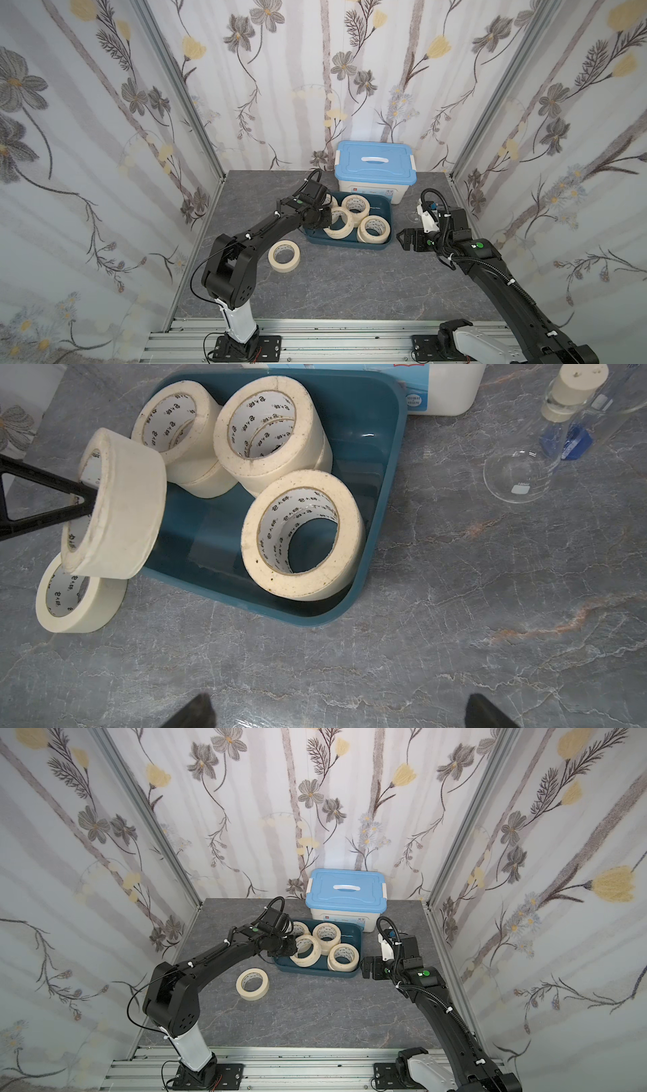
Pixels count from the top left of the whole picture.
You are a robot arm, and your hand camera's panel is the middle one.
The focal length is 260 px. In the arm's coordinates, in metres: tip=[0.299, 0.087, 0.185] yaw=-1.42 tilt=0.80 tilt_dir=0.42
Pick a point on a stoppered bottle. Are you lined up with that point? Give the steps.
Stoppered bottle: at (573, 389)
Spot straight below the gripper: (383, 671)
Offset right in the picture ≈ 0.138 m
Offset up in the picture ≈ 0.168 m
Picture right, in the arm's axes = (cos(yaw), sin(yaw)) = (cos(-1.42), sin(-1.42)) = (0.150, -0.989)
Picture up, in the arm's axes = (-sin(yaw), cos(yaw)) = (0.989, 0.150)
Move = offset right × picture right + offset up × picture up = 0.138 × (0.150, -0.989) + 0.168 × (0.989, 0.150) = (0.187, -0.111) m
New position = tip + move = (0.299, 0.087) + (0.187, -0.111) = (0.486, -0.024) m
Length of the move = √(0.187² + (-0.111)²) = 0.217 m
Lined up (within 0.02 m)? 0.217 ≥ 0.02, so no
